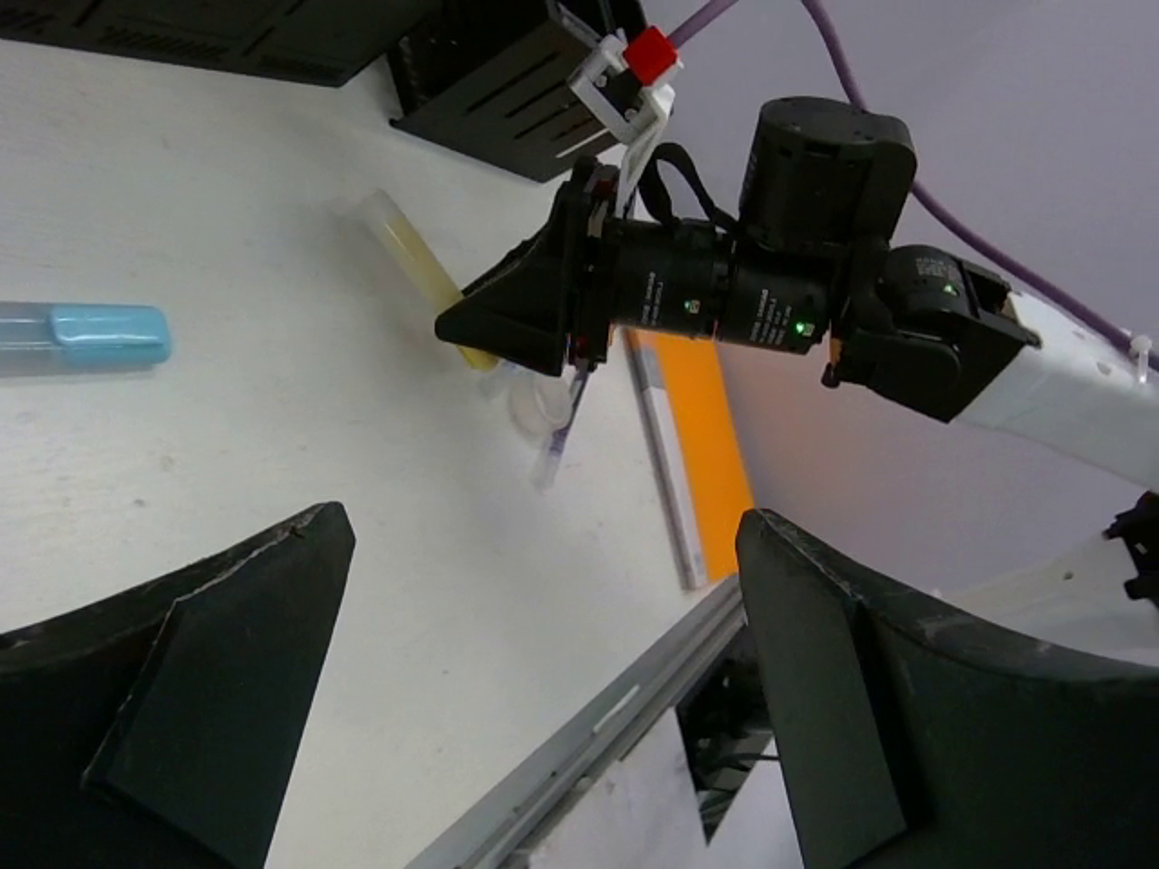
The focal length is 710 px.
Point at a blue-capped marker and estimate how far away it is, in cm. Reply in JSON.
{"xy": [46, 339], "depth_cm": 24.4}
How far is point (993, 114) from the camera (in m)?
0.725
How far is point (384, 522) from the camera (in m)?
0.370
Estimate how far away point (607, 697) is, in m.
0.497
